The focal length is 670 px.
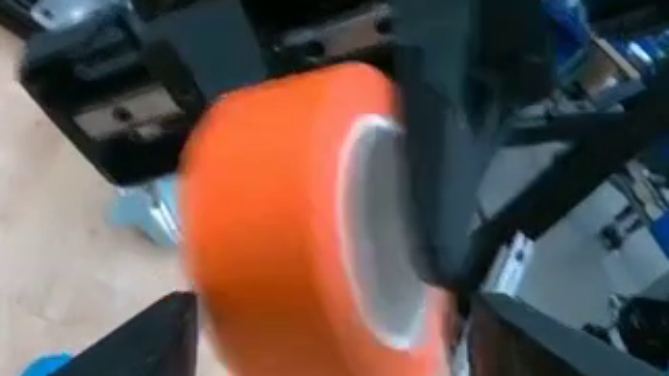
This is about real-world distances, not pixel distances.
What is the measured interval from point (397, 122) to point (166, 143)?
10.8 centimetres

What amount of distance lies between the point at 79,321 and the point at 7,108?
0.555ft

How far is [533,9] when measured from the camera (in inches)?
6.20

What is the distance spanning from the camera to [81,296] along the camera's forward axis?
14.24 inches

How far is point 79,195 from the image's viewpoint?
1.373 ft

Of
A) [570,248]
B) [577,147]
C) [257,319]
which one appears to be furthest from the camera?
[570,248]

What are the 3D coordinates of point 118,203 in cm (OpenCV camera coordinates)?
(-14.0, 1.0, 42.2)

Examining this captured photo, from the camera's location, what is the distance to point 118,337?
0.273 ft

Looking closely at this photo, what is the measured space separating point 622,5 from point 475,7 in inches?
2.22

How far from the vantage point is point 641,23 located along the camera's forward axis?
0.586 ft

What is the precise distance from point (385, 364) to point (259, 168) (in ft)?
0.12

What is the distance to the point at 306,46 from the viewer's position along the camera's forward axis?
7.03 inches

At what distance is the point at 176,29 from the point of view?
159 millimetres

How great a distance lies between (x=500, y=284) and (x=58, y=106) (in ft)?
1.60

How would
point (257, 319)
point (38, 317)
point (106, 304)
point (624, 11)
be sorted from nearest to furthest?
1. point (257, 319)
2. point (624, 11)
3. point (38, 317)
4. point (106, 304)

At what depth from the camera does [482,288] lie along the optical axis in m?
0.62

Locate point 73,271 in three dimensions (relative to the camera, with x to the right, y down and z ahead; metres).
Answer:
(-0.150, 0.048, 0.370)

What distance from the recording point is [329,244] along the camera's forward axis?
0.10 m

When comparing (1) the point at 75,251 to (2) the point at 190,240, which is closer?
(2) the point at 190,240

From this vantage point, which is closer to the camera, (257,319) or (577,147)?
(257,319)

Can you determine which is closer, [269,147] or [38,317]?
[269,147]

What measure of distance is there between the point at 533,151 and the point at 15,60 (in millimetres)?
438

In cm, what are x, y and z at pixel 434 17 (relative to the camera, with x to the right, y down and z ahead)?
(2.0, -3.5, 14.3)
